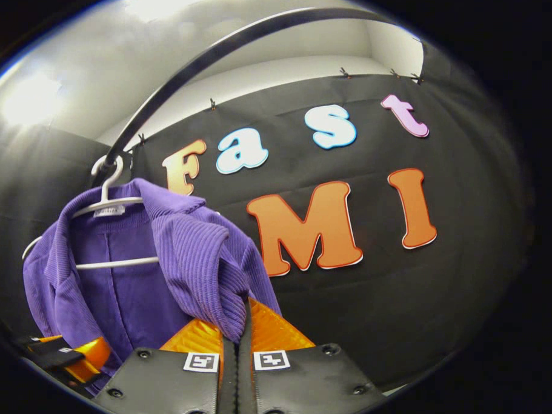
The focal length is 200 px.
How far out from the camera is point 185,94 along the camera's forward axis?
1695 mm

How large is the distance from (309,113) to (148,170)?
111.1 centimetres

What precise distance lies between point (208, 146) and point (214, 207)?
0.406 meters

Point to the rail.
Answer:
[207,56]

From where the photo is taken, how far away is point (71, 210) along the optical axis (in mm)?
174

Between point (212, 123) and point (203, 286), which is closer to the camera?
point (203, 286)

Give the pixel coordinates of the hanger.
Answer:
(111, 204)

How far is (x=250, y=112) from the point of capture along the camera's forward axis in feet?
3.187

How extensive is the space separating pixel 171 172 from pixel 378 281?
48.38 inches

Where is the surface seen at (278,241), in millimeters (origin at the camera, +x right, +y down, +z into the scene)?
(12, 152, 752)

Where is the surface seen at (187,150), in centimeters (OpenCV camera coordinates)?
(-51.2, -39.4, 103.3)

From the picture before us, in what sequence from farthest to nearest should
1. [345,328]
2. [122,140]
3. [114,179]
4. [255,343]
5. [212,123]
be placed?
[212,123]
[345,328]
[114,179]
[122,140]
[255,343]

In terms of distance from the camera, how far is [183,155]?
3.389ft

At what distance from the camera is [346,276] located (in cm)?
65.9

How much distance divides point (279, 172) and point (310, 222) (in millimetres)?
276

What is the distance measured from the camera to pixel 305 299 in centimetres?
67.2

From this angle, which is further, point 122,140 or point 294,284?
point 294,284

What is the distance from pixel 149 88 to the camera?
1522mm

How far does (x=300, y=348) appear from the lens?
0.236 feet
